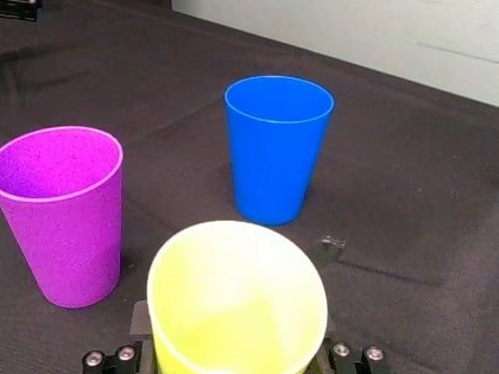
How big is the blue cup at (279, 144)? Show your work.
Physical span ≈ 9.6 cm
Endpoints: (279, 76), (279, 223)
Apparent span = 223 - 76 = 147 px
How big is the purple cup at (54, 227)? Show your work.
Physical span ≈ 9.2 cm
Endpoints: (54, 127), (54, 303)
Apparent span = 303 - 127 = 176 px
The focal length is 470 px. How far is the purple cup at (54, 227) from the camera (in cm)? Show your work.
Depth = focal length × physical span / apparent span = 470 × 9.2 / 176 = 24.6 cm
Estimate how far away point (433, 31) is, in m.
0.701
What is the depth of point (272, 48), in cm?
57.2
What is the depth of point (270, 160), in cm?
26.9
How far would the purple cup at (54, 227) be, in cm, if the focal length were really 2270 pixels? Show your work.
Depth = focal length × physical span / apparent span = 2270 × 9.2 / 176 = 118.7 cm
